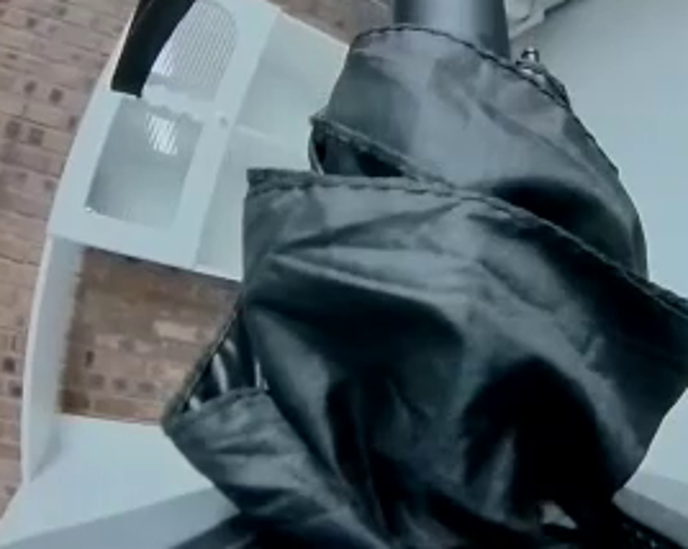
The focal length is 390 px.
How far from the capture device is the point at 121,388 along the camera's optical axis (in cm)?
105.3

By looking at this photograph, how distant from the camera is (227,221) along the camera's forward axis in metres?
0.888

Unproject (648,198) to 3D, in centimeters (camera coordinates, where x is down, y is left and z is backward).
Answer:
(-23.2, -87.0, -89.1)

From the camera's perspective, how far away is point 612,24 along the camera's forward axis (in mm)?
1095

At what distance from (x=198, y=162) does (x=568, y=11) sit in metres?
1.633

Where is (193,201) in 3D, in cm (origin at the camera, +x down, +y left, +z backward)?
(-15.0, 31.6, -82.0)

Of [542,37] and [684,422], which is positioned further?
[542,37]

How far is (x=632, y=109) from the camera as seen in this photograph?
0.981m

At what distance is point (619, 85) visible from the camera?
1.034 metres

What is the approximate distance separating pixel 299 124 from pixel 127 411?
3.156 feet

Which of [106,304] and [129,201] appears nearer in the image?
[129,201]

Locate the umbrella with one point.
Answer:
(445, 293)

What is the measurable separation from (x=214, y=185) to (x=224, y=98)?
0.198 m

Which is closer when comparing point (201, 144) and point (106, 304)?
point (201, 144)

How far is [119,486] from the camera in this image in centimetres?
81.2

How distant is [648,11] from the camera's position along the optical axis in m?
0.956

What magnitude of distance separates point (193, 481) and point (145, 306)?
47.8cm

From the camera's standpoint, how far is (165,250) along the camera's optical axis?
800 mm
